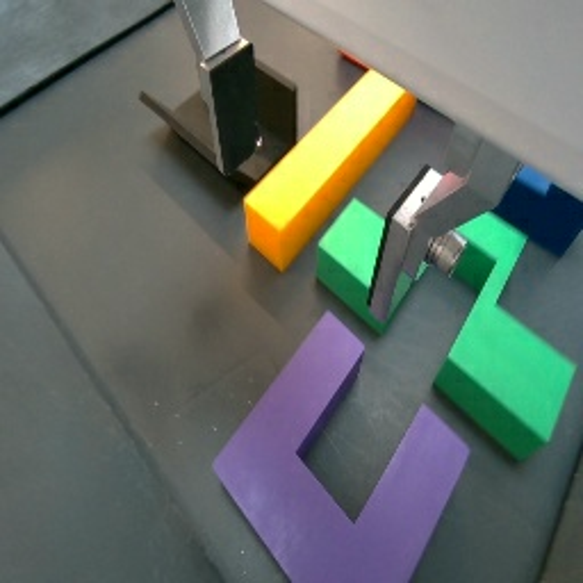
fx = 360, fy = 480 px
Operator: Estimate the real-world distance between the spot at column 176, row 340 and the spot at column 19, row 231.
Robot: 6.9 inches
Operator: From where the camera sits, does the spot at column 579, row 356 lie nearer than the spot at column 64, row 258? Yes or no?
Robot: yes
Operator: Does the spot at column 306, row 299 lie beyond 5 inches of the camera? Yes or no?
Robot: yes
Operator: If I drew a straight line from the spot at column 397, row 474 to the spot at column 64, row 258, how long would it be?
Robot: 11.1 inches
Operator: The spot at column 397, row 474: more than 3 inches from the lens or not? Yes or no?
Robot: yes
